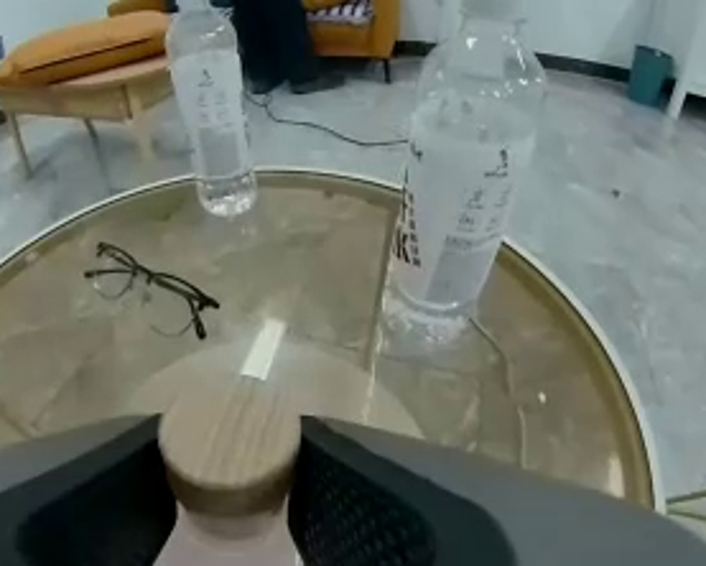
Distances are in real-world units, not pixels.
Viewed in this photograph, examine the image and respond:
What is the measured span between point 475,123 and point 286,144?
1401 millimetres

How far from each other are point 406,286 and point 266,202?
24.1 centimetres

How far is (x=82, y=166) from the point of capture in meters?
1.330

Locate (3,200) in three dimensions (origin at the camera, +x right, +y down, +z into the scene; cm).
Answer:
(-140.8, -31.9, 114.8)

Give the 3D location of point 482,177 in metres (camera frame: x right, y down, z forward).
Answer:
(0.062, -0.048, 0.183)

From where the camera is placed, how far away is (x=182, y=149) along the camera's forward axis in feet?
4.633

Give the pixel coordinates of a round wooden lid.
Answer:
(228, 447)

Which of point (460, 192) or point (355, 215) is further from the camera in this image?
point (355, 215)

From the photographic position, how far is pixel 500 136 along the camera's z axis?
170 mm

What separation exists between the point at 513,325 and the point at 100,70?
1.121 m

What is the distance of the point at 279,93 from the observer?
183.8cm

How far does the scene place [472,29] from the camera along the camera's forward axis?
0.497ft

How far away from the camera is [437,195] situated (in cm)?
19.9

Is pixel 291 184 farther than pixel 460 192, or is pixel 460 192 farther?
pixel 291 184

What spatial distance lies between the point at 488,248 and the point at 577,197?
1.296 meters

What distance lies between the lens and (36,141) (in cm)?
152.2

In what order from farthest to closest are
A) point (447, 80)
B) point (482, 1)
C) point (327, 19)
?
point (327, 19) > point (447, 80) > point (482, 1)

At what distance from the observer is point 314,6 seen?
168.7 centimetres
